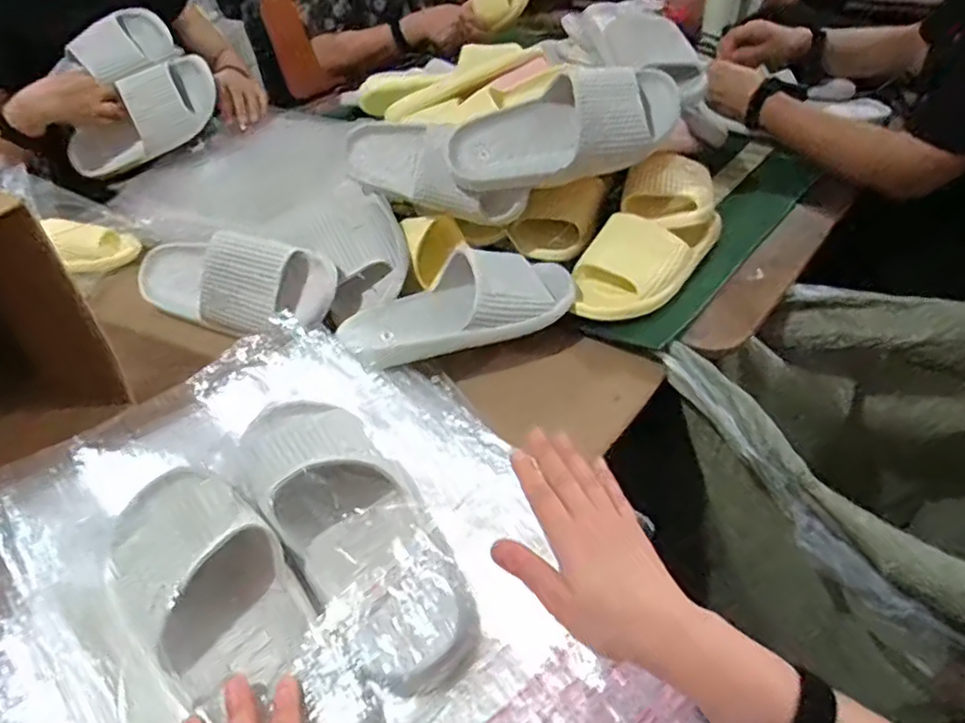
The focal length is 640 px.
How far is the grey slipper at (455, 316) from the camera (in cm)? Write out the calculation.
Edges: (337, 330), (571, 276)
Real size across the view: about 25.7 cm
Apparent size = sqrt((571 - 337)^2 + (330 - 276)^2) = 240 px
Depth = focal length * real size / apparent size = 640 * 25.7 / 240 = 68.5 cm
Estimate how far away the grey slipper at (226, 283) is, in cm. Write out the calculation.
Edges: (140, 264), (330, 305)
Real size across the view: about 23.6 cm
Apparent size = sqrt((330 - 140)^2 + (305 - 264)^2) = 194 px
Depth = focal length * real size / apparent size = 640 * 23.6 / 194 = 77.9 cm
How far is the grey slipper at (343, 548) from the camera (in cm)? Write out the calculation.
Edges: (276, 406), (453, 677)
Real size across the view: about 24.2 cm
Apparent size = sqrt((453 - 276)^2 + (677 - 406)^2) = 324 px
Depth = focal length * real size / apparent size = 640 * 24.2 / 324 = 47.8 cm
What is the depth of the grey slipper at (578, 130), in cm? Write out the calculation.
Edges: (448, 154), (680, 99)
Real size across the view: about 27.1 cm
Apparent size = sqrt((680 - 448)^2 + (154 - 99)^2) = 238 px
Depth = focal length * real size / apparent size = 640 * 27.1 / 238 = 72.9 cm
